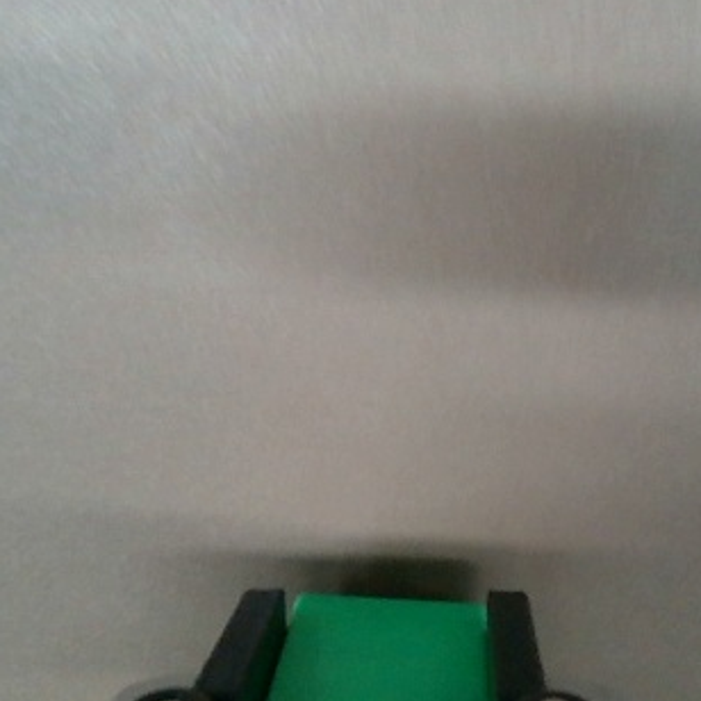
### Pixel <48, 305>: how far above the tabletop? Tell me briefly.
Its height is 0.0 in.

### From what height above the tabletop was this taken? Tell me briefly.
The camera is at 6.0 in.

